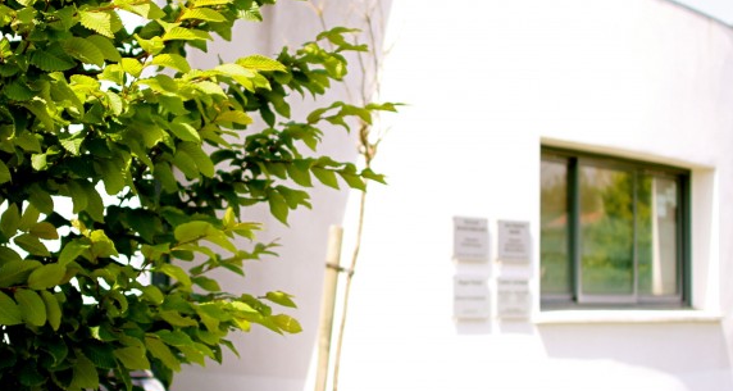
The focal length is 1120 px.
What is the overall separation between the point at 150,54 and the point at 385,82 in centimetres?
814

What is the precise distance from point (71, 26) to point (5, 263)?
60 centimetres

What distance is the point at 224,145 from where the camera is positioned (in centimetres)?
323

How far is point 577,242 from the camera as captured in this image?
1178 cm

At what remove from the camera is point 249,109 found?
128 inches

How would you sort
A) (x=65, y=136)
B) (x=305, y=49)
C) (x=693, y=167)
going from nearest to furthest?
(x=65, y=136)
(x=305, y=49)
(x=693, y=167)

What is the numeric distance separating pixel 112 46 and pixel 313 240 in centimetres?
860

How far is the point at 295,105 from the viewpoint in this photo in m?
10.4

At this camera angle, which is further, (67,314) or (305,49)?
(305,49)

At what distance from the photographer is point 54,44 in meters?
2.18

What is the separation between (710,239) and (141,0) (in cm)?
1223

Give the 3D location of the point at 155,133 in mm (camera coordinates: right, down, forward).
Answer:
(-452, -132, 2376)

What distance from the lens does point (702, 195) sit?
1370 centimetres

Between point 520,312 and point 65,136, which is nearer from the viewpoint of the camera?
point 65,136

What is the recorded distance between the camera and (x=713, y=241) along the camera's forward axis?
44.5ft

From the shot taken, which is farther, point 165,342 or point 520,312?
point 520,312

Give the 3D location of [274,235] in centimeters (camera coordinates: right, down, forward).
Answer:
(-91, 39, 1109)

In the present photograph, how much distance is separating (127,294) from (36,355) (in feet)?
0.87

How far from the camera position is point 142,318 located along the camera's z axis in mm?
2592

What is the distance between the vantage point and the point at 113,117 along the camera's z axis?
7.77 feet

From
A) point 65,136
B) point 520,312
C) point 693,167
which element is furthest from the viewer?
point 693,167

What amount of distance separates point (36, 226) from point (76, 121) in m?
0.33

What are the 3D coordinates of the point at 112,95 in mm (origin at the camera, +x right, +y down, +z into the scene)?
(-510, -201, 2212)
